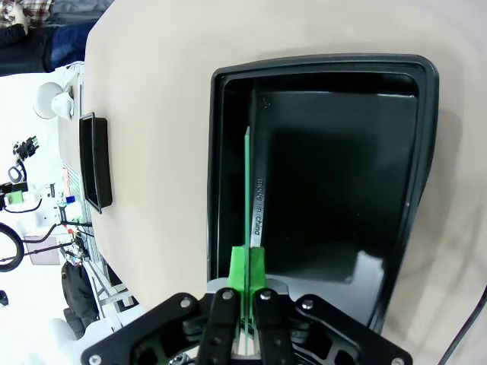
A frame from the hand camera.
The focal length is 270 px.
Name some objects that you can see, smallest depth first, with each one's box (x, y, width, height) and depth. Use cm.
black plastic tray: [208, 55, 231, 277], 14.8 cm
black plastic tray: [79, 113, 34, 101], 42.1 cm

